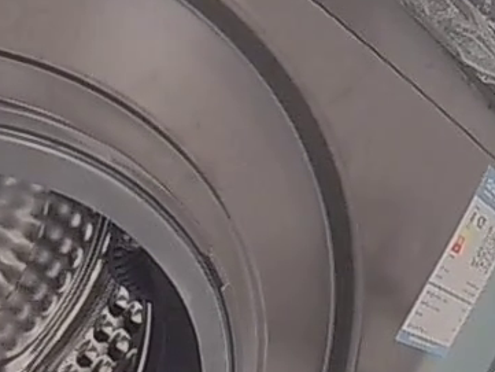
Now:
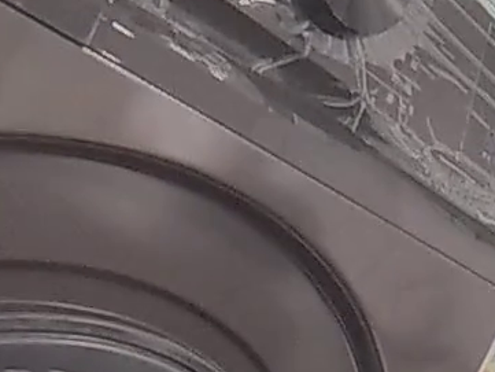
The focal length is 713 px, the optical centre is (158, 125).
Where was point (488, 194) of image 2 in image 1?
[471, 28]
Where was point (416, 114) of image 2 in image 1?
out of view
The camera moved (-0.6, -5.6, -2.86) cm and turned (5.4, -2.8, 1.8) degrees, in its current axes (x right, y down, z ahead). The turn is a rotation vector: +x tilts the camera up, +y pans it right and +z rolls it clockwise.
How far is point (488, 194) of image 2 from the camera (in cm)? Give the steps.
Match in image 1: (471, 28)
Lens distortion: too large to triangulate
Depth ≈ 34.3 cm
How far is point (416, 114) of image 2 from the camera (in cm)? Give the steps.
Match in image 1: out of view, so can't triangulate
Depth ≈ 31.0 cm
